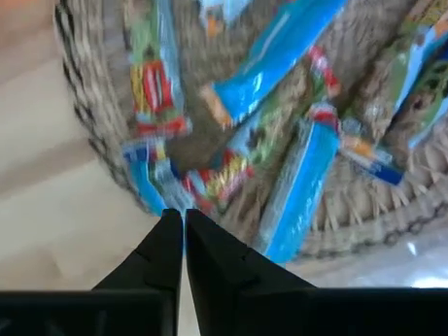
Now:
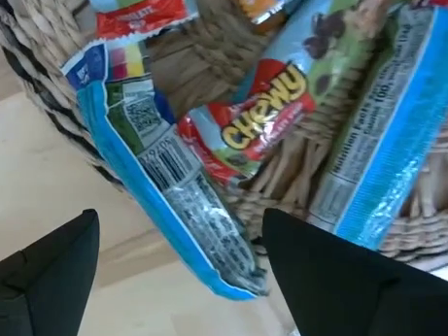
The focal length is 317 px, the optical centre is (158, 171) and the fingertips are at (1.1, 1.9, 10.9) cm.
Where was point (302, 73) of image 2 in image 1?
[245, 155]
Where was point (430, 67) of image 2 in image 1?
[314, 150]
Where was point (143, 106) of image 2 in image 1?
[165, 172]
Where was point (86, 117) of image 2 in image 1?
[135, 179]
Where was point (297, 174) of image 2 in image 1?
[252, 205]
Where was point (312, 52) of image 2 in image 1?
[249, 146]
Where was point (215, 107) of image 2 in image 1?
[201, 170]
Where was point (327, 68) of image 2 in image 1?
[258, 152]
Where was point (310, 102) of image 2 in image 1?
[251, 169]
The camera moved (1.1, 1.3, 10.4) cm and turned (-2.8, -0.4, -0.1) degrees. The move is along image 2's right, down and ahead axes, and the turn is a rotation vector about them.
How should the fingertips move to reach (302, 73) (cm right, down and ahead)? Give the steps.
Same point in image 1: (245, 155)
Lens distortion: small
Corrected for the turn = (245, 155) rotated by (2.8, 0.4, 0.1) degrees = (248, 140)
Parallax in y = 140 − 73 = 67 px
Pixels from centre = 140 − 171 = -31 px
Depth = (focal length × move down − pixels from centre × move ahead) ÷ parallax = (317 × 1.3 − (-31) × 10.4) ÷ 67 = (412.1 − (-322.4)) ÷ 67 = 734.5 ÷ 67 = 11.0 cm
Right of the camera = (x − centre x) × depth ÷ focal length = (302 − 158) × 11.0 ÷ 317 = 5.0 cm
Down from the camera = (y − centre y) × depth ÷ focal length = (73 − 171) × 11.0 ÷ 317 = -3.4 cm
Offset = (right, down, depth) − fingertips = (5.0, -3.4, 11.0) − (1.1, 1.9, 10.9) = (3.9, -5.3, 0.1) cm
Would the fingertips close on that exact spot? no
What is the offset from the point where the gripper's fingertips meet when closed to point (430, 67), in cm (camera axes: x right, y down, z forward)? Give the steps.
Same point in image 1: (314, 150)
Lens distortion: small
Corrected for the turn = (314, 150) rotated by (2.8, 0.4, 0.1) degrees = (318, 135)
Parallax in x = 318 − 430 = -112 px
Pixels from centre = 318 − 158 = 160 px
Depth = (focal length × move right − pixels from centre × move ahead) ÷ parallax = (317 × 1.1 − 160 × 10.4) ÷ (-112) = (348.7 − 1664) ÷ (-112) = -1315.3 ÷ (-112) = 11.7 cm
Right of the camera ≈ 10.2 cm
Down from the camera ≈ -3.9 cm
Offset = (right, down, depth) − fingertips = (10.2, -3.9, 11.7) − (1.1, 1.9, 10.9) = (9.1, -5.8, 0.8) cm
Would the fingertips close on that exact spot? no
